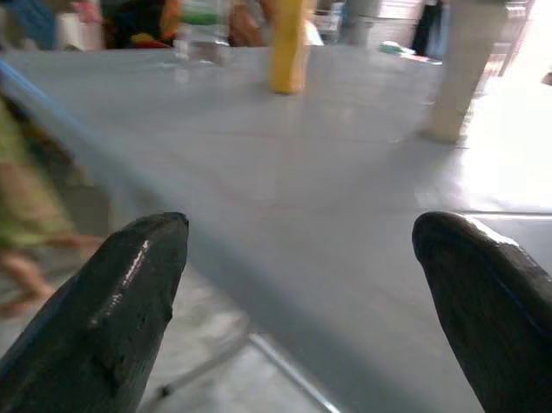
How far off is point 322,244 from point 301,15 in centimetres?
30.1

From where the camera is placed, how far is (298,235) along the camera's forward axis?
0.657 ft

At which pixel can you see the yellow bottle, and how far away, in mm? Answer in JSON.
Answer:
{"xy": [288, 46], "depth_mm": 412}

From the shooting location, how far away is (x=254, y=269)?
0.177 metres

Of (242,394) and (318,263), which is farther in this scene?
(242,394)

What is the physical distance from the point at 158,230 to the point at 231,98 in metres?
0.359

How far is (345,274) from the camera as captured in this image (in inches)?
6.95

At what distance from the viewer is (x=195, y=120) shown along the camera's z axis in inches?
13.35

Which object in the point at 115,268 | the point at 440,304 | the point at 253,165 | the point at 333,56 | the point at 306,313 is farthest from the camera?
the point at 333,56

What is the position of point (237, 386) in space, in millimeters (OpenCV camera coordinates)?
(-104, 480, 947)

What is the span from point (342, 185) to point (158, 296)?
19.4cm

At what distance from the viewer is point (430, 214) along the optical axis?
0.317 ft

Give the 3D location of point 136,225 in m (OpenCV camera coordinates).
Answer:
(-0.032, 0.004, 0.082)

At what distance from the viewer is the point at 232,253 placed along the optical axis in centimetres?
18.6

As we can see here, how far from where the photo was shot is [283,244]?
0.630 feet

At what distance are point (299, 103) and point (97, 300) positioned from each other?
39.5 cm

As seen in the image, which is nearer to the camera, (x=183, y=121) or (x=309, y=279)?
(x=309, y=279)

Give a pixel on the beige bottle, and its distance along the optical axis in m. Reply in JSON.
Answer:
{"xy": [458, 71], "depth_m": 0.327}

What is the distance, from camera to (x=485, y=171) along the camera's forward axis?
0.306 metres
